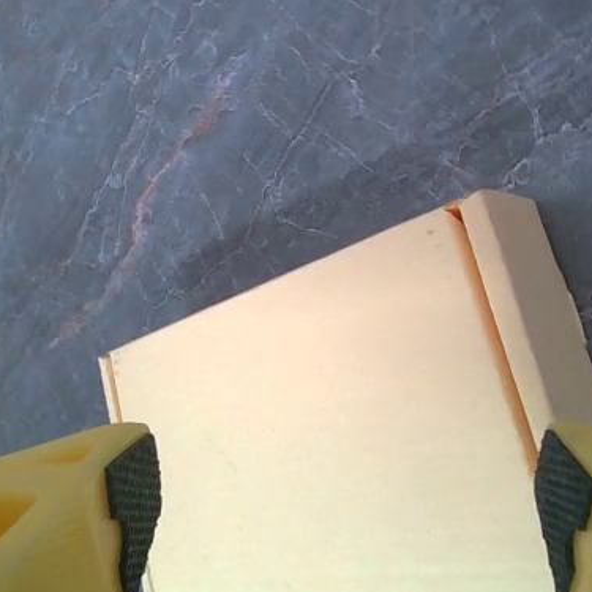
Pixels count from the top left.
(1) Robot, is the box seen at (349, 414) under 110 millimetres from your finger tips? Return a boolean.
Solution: true
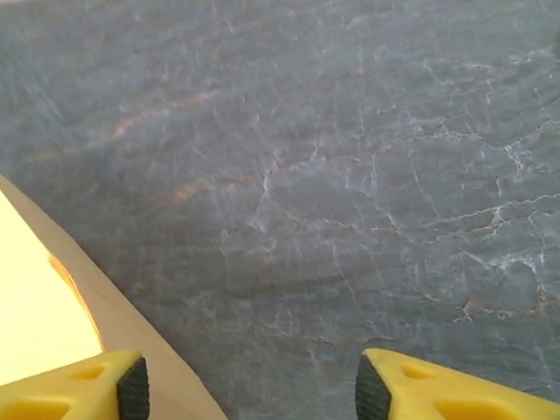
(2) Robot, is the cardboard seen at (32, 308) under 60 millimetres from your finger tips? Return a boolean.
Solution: false
